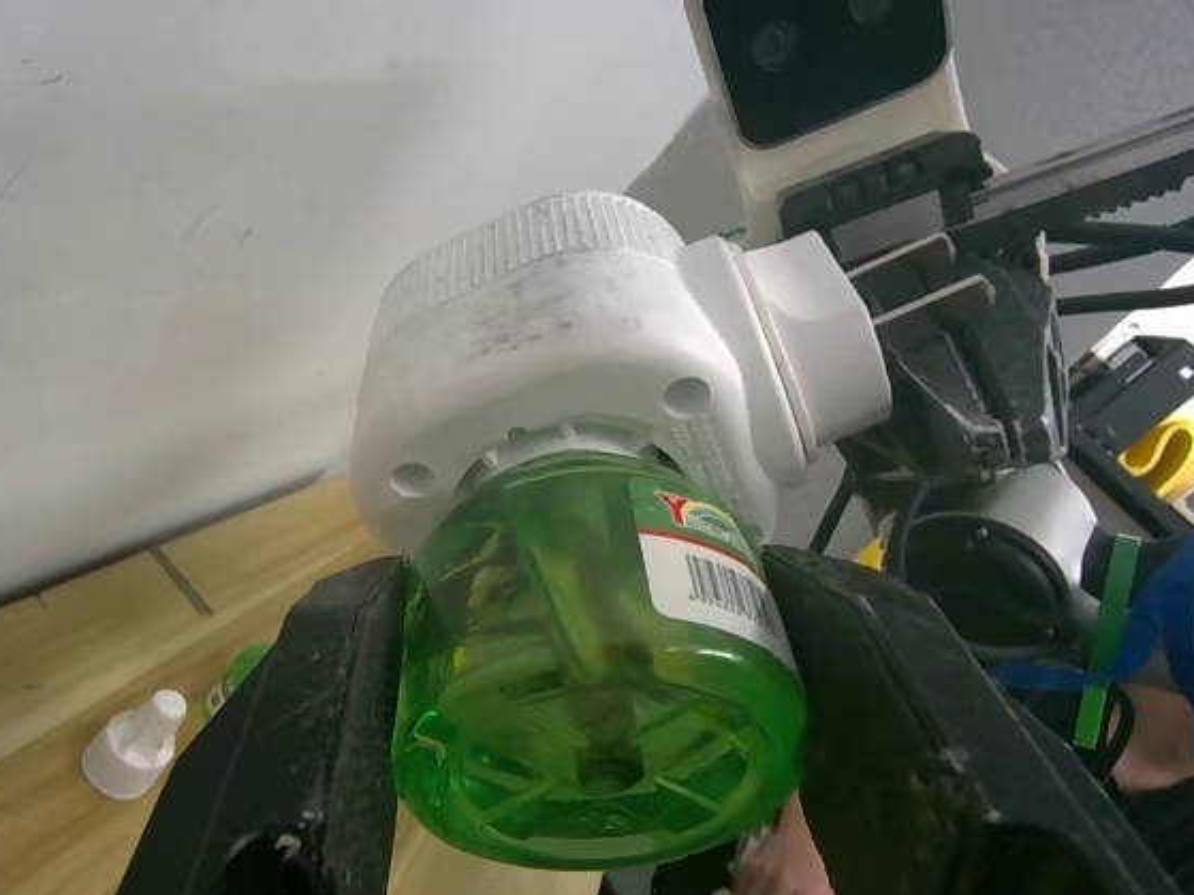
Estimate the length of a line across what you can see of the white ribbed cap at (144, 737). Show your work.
Physical span ≈ 4.4 cm
Endpoints: (99, 788), (182, 696)
Apparent span = √((182 - 99)² + (788 - 696)²) = 124 px
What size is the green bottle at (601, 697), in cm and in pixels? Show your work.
Physical span ≈ 4.6 cm
Endpoints: (585, 867), (626, 457)
Apparent span = √((626 - 585)² + (867 - 457)²) = 412 px
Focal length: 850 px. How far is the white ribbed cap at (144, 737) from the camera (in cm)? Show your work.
Depth = focal length · physical span / apparent span = 850 · 4.4 / 124 = 30.2 cm
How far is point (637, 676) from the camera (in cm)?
7.1
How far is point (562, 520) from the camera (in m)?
0.087
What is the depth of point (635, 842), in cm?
9.1
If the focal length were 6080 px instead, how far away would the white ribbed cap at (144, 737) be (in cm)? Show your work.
Depth = focal length · physical span / apparent span = 6080 · 4.4 / 124 = 215.7 cm
